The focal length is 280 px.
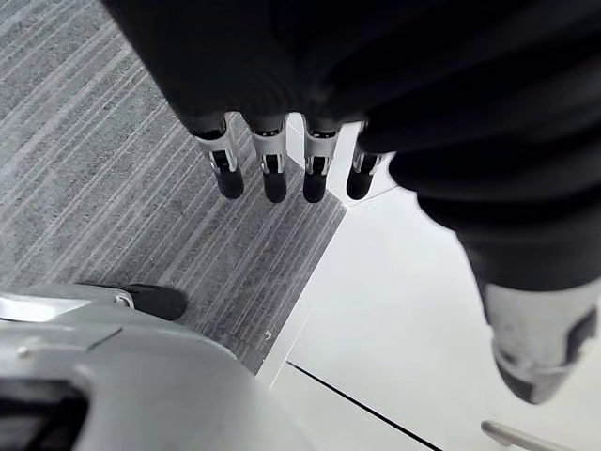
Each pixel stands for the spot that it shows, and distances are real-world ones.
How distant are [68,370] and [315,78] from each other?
0.592ft

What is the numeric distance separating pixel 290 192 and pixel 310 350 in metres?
0.384

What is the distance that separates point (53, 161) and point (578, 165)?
73.9 centimetres

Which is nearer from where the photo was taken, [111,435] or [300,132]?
[111,435]

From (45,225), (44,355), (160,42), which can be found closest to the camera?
(160,42)

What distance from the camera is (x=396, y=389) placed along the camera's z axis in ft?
1.074

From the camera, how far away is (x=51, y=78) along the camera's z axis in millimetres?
556

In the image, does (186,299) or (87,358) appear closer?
(87,358)

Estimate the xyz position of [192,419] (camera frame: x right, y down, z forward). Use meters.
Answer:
(-0.063, 0.100, 0.150)

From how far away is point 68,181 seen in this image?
0.544 meters

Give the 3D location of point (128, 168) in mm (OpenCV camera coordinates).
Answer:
(-375, -130, 587)

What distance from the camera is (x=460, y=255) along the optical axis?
0.371 metres

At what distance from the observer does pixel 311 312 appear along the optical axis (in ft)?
1.998

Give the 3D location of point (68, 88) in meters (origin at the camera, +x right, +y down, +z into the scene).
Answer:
(-0.485, -0.286, 0.565)

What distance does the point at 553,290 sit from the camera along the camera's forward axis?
0.108 meters

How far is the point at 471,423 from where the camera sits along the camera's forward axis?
0.244 m

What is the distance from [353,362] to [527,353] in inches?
12.23

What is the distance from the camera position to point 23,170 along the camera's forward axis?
520 mm

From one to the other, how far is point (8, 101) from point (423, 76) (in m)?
0.783

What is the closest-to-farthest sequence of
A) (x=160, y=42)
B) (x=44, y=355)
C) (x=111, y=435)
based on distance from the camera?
1. (x=160, y=42)
2. (x=111, y=435)
3. (x=44, y=355)

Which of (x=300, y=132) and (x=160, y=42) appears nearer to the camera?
(x=160, y=42)

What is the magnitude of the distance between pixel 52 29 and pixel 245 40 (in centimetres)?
79.8

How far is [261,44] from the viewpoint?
7.1cm
